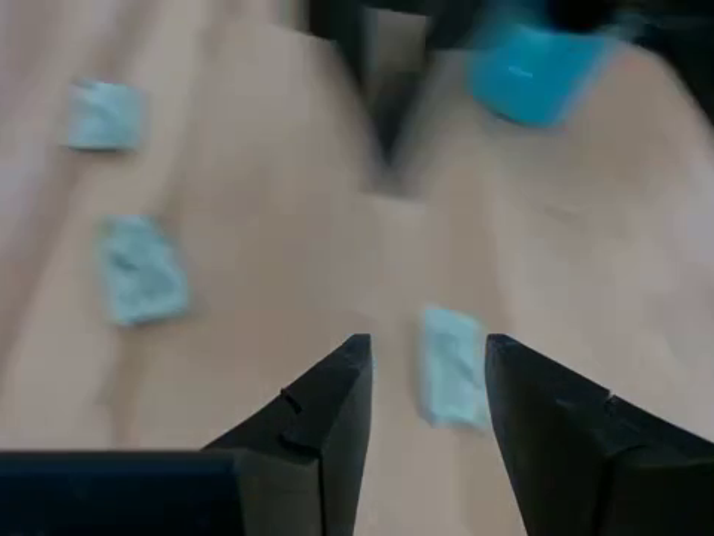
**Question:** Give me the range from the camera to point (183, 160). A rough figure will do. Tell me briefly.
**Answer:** The camera is separated from point (183, 160) by 27 centimetres.

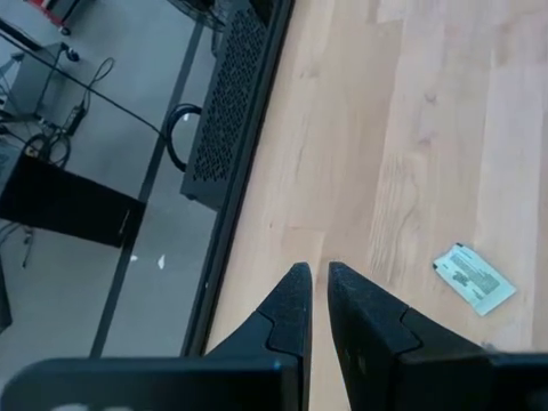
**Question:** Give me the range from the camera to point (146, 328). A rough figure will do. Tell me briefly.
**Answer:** The camera is separated from point (146, 328) by 155 centimetres.

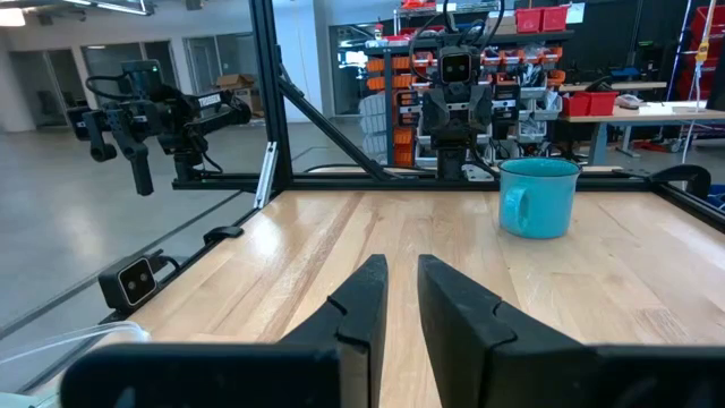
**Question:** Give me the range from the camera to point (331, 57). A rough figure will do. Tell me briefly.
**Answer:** The camera is separated from point (331, 57) by 528 centimetres.

